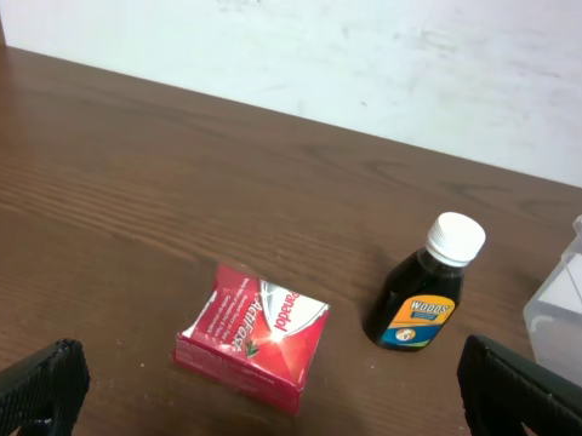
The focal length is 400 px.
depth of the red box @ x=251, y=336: 245 mm
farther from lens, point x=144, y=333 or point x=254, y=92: point x=254, y=92
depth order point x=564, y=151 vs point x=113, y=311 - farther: point x=564, y=151
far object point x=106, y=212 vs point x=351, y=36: point x=351, y=36
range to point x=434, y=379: 290 mm
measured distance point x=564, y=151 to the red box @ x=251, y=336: 563 mm
